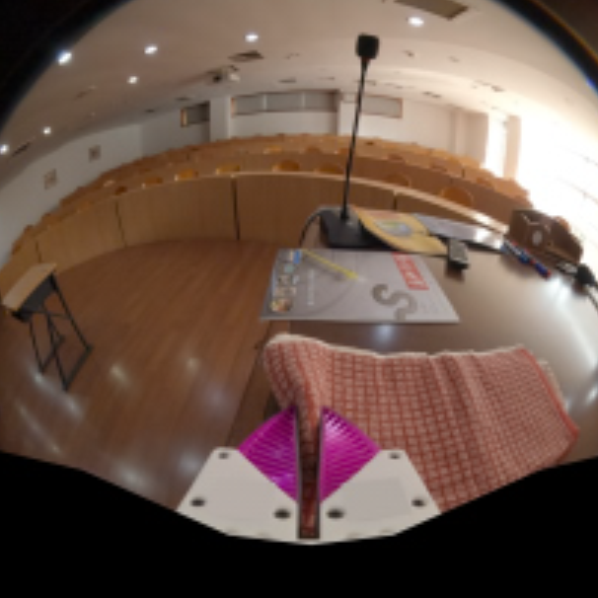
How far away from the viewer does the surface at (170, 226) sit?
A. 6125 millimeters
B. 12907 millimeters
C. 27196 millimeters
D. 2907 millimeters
D

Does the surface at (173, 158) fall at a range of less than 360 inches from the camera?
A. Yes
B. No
A

